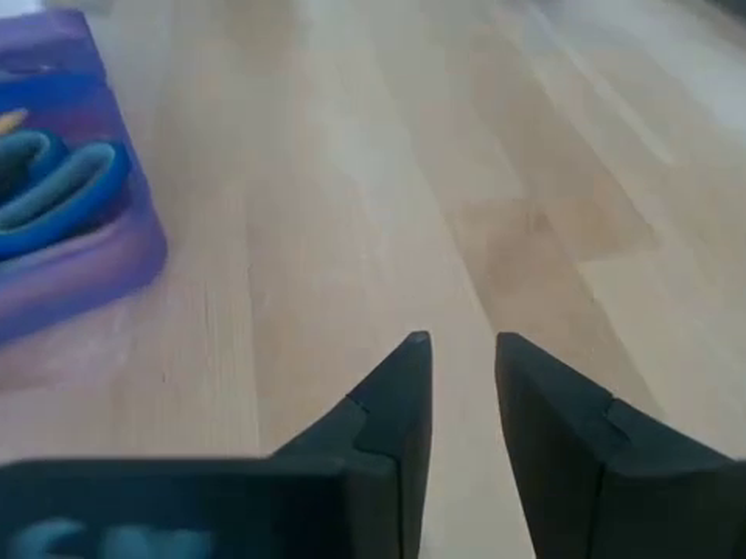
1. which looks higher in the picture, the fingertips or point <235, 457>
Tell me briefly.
In the picture, the fingertips appear higher than point <235, 457>.
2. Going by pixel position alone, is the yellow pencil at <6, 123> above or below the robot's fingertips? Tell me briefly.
In the photo, the yellow pencil at <6, 123> is above the robot's fingertips.
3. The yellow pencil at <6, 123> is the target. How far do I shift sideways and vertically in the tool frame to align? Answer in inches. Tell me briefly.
You'd move 8.1in left and 1.7in up.
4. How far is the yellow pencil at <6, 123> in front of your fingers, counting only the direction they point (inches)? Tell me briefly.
The yellow pencil at <6, 123>: 6.1in.
